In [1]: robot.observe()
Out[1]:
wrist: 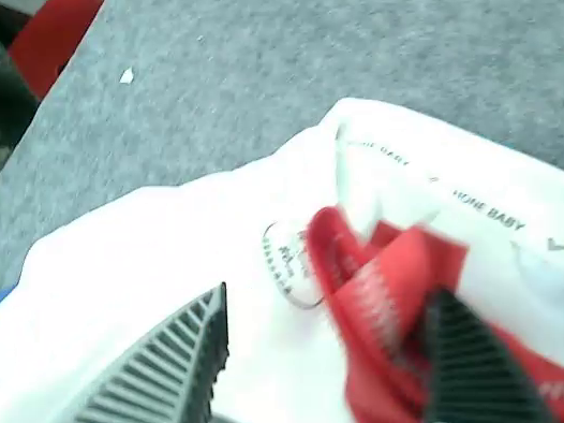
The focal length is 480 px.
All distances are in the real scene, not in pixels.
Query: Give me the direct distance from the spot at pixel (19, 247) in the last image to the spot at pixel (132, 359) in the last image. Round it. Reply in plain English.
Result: The real-world distance between the spot at pixel (19, 247) in the last image and the spot at pixel (132, 359) in the last image is approximately 22 cm.
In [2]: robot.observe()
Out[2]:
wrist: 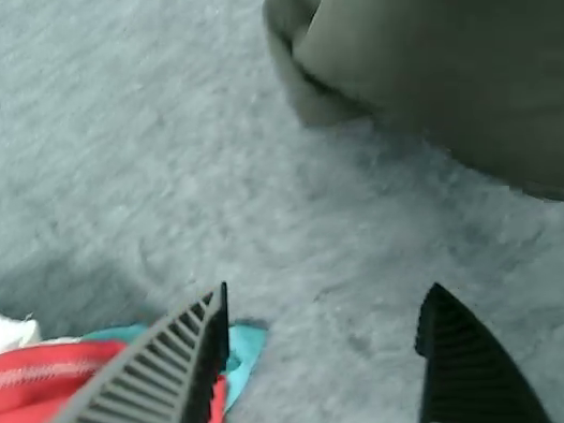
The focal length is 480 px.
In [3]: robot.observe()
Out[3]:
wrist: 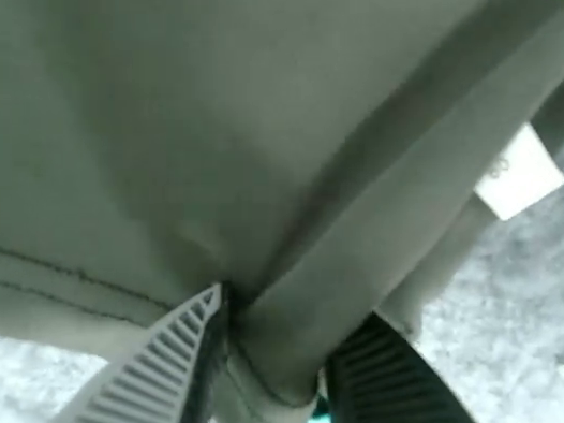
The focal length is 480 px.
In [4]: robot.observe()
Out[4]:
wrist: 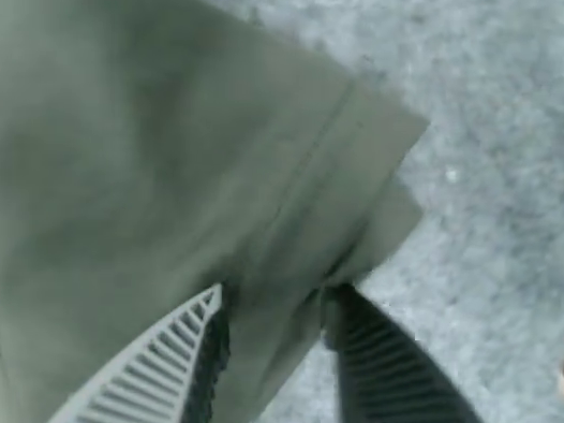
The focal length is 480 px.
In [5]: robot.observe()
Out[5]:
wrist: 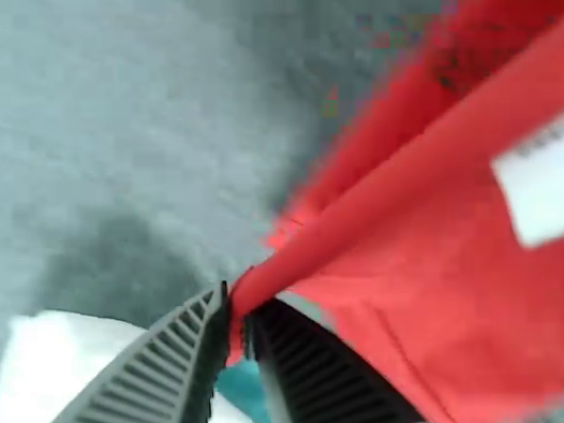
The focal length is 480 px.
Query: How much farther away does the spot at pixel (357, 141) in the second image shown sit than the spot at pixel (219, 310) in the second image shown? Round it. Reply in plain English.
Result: With the spot at pixel (219, 310) in the second image shown set to zero depth, the spot at pixel (357, 141) in the second image shown sits at 16 cm.
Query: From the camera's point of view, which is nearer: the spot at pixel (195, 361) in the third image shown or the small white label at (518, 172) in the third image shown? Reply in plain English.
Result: The nearer to the camera, of the spot at pixel (195, 361) in the third image shown and the small white label at (518, 172) in the third image shown, is the spot at pixel (195, 361) in the third image shown.
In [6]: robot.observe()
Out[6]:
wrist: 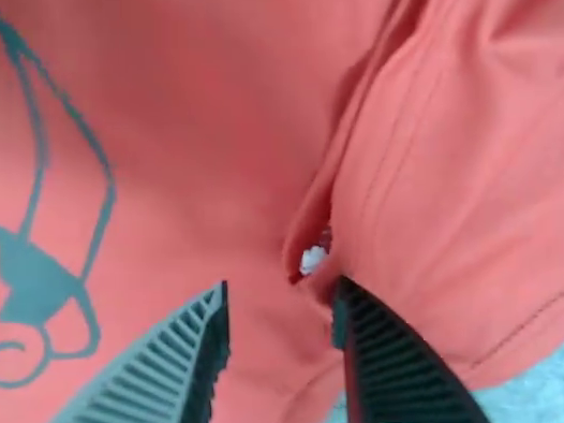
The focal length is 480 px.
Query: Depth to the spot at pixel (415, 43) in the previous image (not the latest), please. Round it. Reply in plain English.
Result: The range from the camera to the spot at pixel (415, 43) in the previous image (not the latest) is 19 cm.
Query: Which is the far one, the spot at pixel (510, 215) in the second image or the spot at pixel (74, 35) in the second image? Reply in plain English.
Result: From the camera's viewpoint, the farther of the spot at pixel (510, 215) in the second image and the spot at pixel (74, 35) in the second image is the spot at pixel (74, 35) in the second image.
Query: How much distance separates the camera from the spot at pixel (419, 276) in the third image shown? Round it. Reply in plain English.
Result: The distance between the lens and the spot at pixel (419, 276) in the third image shown is 14 cm.
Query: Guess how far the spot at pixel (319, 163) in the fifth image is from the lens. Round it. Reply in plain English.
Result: The camera sees the spot at pixel (319, 163) in the fifth image at a depth of 21 cm.
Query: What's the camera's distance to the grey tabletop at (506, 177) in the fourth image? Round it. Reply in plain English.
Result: In camera coordinates, the grey tabletop at (506, 177) in the fourth image has a depth of 12 cm.
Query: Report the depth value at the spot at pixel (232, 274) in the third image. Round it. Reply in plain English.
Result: The spot at pixel (232, 274) in the third image is at a depth of 12 cm.
